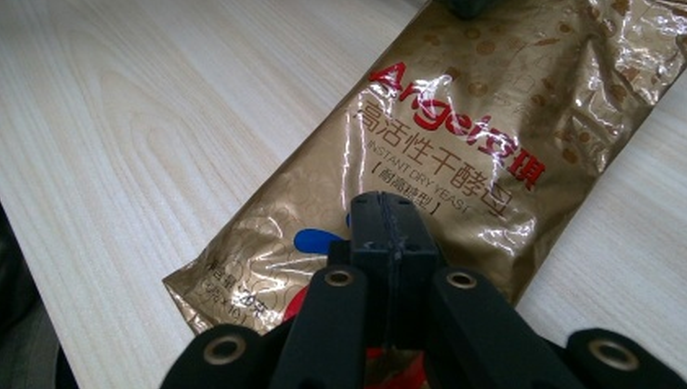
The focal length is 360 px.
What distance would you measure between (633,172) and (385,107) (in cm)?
9.1

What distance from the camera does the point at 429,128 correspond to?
113 mm

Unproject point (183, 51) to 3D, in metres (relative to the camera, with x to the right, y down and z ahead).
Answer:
(-0.081, -0.072, 0.178)

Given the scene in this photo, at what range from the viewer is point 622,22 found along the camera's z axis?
0.118 meters

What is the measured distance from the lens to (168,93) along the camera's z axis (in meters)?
0.169

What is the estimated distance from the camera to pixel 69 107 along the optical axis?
0.176 metres

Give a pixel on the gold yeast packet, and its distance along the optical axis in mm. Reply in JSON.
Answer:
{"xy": [456, 152], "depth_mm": 110}

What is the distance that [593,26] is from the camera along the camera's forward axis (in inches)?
4.73

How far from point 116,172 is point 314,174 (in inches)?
3.93

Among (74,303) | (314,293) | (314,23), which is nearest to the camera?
(314,293)

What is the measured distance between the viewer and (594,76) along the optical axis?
117mm

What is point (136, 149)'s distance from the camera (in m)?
0.160

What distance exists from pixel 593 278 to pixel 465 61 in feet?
0.271

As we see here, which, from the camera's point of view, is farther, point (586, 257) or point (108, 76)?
point (108, 76)

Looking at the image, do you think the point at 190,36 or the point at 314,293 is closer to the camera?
the point at 314,293

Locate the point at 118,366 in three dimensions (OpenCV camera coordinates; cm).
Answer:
(-8.0, 6.1, 12.5)

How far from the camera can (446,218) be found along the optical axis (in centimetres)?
10.7

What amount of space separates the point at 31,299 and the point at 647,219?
366 millimetres
